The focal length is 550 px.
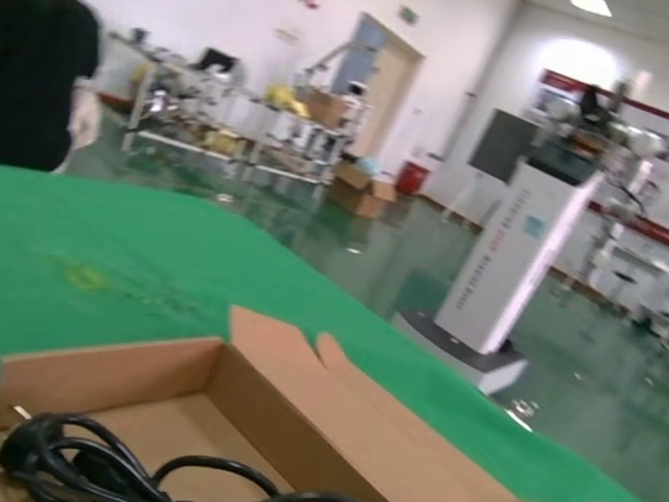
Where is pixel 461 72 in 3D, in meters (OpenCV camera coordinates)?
(1.633, -2.285, 7.135)

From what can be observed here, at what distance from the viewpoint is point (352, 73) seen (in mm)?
6468

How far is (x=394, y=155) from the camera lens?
23.336 feet

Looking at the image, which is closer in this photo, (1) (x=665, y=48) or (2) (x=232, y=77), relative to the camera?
(2) (x=232, y=77)

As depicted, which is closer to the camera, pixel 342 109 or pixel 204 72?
pixel 204 72

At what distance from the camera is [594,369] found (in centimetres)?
413.1

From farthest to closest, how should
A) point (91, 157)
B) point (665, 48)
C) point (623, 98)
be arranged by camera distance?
1. point (665, 48)
2. point (91, 157)
3. point (623, 98)

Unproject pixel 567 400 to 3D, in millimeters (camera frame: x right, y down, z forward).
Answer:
(1446, 926, 3294)

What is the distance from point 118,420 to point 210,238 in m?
0.466

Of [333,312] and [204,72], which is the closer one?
[333,312]

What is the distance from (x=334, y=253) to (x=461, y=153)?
3.690m

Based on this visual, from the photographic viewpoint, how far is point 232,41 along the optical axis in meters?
5.523

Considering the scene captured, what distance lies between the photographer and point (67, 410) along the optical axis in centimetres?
36.5

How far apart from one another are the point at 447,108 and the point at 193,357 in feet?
23.757

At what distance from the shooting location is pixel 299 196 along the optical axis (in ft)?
17.317

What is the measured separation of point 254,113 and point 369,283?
247.3 cm

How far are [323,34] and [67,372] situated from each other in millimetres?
6214

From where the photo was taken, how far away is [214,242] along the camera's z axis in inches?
32.50

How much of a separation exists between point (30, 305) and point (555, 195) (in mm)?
2213

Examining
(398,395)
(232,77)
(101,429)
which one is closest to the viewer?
(101,429)

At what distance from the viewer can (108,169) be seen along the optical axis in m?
3.761

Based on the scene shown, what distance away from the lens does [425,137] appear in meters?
7.243

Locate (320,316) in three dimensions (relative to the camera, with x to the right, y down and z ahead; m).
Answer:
(-0.019, 0.089, 0.737)
